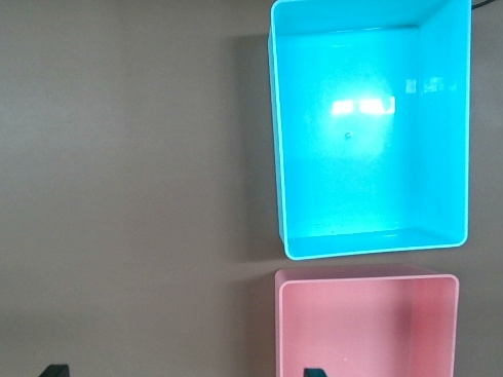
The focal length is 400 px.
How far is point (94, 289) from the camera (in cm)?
62.8
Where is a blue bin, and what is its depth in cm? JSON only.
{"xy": [370, 66], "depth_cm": 58.2}
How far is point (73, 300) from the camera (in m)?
0.63
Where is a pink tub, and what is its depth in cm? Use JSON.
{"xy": [374, 325], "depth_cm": 64.0}
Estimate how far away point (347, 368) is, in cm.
65.2
